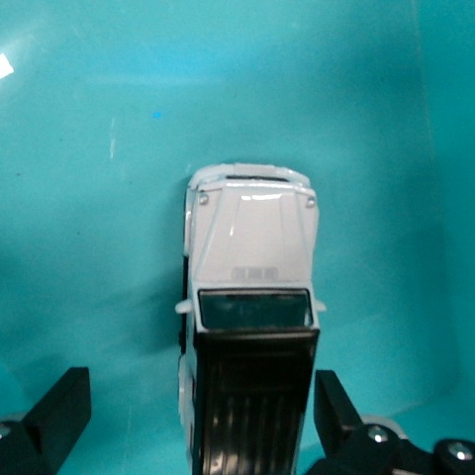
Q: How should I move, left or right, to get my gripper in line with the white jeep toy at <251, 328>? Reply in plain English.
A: right
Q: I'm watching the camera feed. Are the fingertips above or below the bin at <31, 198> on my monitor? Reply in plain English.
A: The fingertips appear below the bin at <31, 198> in the image.
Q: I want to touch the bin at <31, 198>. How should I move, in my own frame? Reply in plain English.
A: Should be 6.9 cm left, 7.7 cm up and 0.3 cm back.
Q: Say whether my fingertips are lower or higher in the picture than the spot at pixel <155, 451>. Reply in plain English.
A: The fingertips are higher in the picture.
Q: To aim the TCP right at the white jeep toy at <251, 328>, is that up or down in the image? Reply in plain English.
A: Move up in the image.
